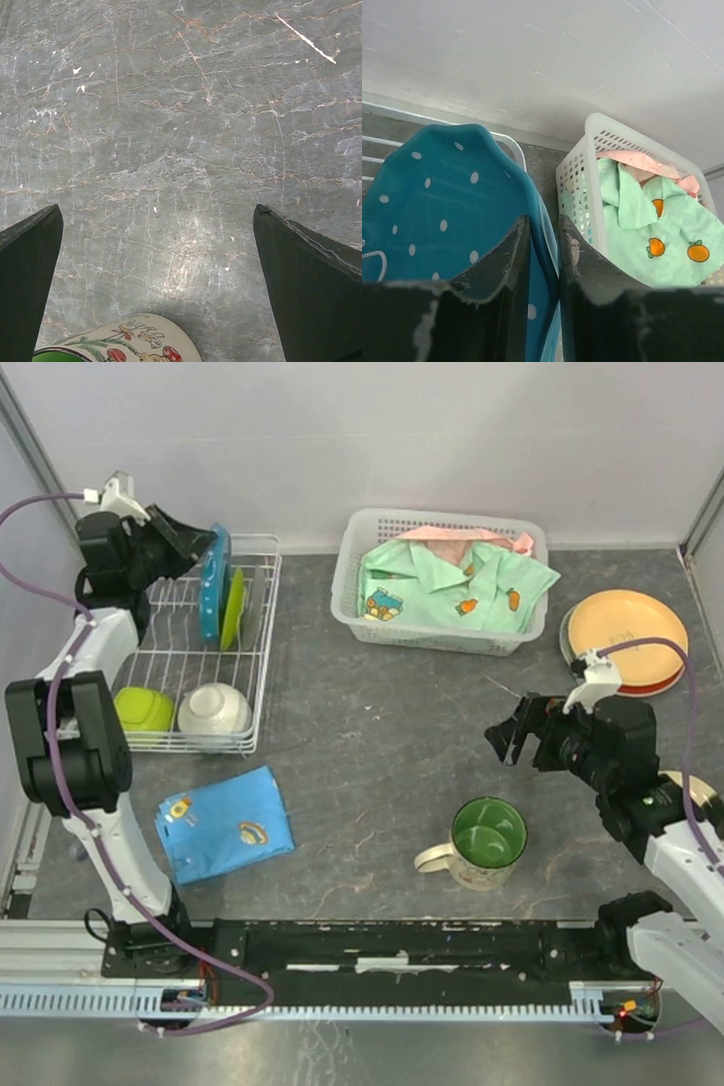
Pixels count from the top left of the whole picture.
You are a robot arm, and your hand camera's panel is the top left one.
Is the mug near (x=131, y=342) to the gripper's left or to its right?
left
